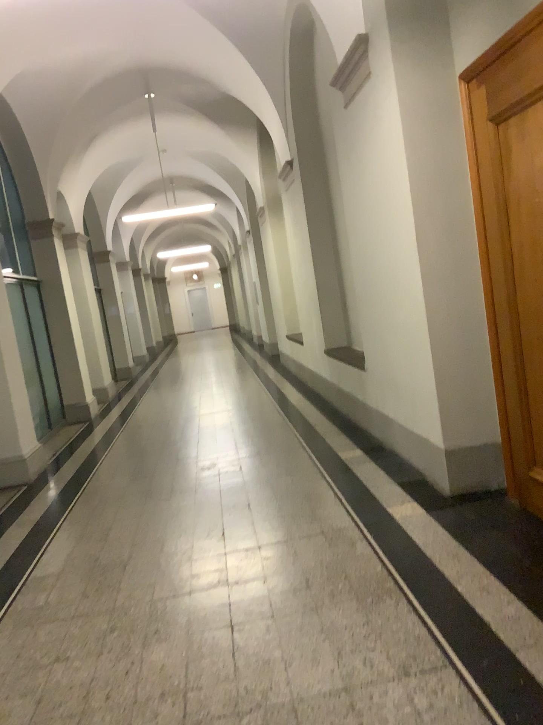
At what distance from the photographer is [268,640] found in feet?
8.50

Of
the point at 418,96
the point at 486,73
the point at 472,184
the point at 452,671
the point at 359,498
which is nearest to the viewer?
the point at 452,671

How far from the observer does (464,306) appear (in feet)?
12.5

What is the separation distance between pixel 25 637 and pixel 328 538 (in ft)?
5.50

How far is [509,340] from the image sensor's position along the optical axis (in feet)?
11.1

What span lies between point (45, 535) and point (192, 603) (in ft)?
6.04

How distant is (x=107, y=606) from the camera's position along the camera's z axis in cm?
313

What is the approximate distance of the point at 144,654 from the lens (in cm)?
263

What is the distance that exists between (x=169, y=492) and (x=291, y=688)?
8.90ft

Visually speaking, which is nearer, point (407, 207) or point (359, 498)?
point (407, 207)

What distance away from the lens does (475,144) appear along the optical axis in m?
3.31

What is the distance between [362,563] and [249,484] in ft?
5.64

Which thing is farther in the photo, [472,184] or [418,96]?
[418,96]

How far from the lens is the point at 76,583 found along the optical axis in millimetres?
3465

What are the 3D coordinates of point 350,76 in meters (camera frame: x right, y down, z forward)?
(0.59, -2.04, 4.43)

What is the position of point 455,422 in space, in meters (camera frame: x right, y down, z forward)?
(1.19, 0.43, 3.88)

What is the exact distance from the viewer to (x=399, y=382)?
4492mm

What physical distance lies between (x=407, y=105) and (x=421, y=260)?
0.95 meters

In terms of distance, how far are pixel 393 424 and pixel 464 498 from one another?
104 centimetres

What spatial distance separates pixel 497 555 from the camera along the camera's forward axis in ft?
9.96

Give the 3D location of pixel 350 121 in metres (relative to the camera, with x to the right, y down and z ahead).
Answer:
(0.62, -1.79, 4.64)

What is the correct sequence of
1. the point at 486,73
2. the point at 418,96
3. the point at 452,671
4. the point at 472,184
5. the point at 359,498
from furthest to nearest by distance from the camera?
the point at 359,498 > the point at 418,96 > the point at 472,184 > the point at 486,73 > the point at 452,671
